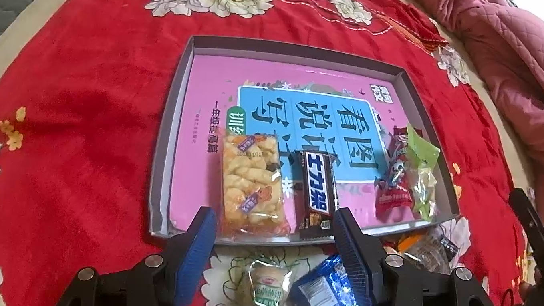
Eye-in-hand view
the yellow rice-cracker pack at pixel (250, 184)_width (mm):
45
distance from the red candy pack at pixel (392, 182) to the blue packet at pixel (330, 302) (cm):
12.8
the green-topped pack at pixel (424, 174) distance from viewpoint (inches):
8.9
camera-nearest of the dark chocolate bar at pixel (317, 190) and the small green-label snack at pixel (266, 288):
small green-label snack
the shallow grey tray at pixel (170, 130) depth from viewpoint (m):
0.209
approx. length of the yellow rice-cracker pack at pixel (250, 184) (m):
0.081
